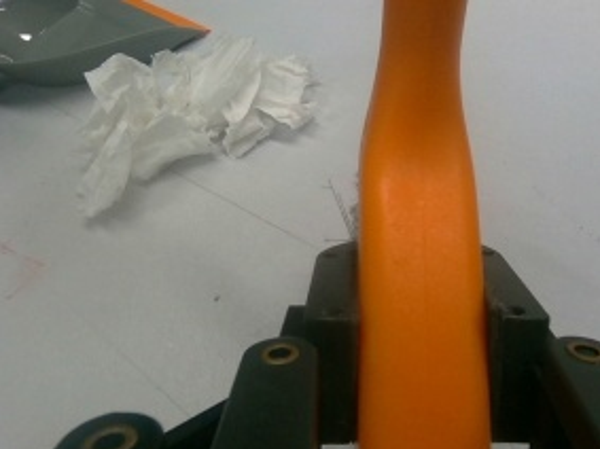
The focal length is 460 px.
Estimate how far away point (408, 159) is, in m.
0.088
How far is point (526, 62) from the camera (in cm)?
29.5
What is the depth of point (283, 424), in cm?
5.6
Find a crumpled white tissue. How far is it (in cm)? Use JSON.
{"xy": [191, 96], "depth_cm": 27.0}
